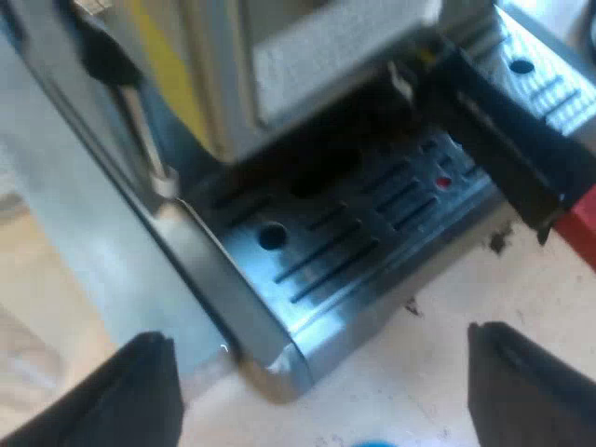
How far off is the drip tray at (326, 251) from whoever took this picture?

I'd estimate 13 inches.

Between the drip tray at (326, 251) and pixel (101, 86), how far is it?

Just about 6 inches.

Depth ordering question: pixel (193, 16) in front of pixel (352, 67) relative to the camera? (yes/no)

yes

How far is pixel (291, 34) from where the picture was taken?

5 inches or so.

